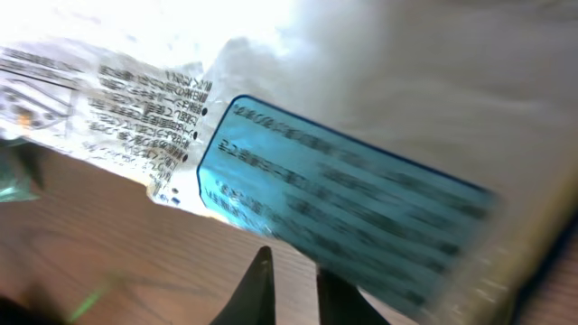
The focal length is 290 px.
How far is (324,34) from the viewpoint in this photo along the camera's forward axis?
3.72 inches

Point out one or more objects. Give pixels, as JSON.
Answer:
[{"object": "packet", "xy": [343, 217]}]

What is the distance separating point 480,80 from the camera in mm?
87

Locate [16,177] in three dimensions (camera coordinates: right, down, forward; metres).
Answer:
(-0.163, 0.010, 0.176)

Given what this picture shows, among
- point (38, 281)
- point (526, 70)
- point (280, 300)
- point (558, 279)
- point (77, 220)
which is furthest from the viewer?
point (38, 281)

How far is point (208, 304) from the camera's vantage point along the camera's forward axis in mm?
203

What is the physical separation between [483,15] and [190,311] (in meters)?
0.24

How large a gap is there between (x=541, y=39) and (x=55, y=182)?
0.27 metres

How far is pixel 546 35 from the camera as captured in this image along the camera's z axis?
3.11 inches

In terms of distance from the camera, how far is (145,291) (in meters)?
0.23

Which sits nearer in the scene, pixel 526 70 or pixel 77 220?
pixel 526 70

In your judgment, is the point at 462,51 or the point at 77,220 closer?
the point at 462,51

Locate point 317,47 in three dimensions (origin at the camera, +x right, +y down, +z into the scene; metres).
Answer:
(0.010, -0.037, 0.095)

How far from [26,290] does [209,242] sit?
1.061 feet

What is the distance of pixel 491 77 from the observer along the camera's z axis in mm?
86

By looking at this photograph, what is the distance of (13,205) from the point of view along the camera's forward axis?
0.25 metres

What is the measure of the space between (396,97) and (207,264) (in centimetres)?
15.0

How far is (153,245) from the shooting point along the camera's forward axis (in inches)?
7.68
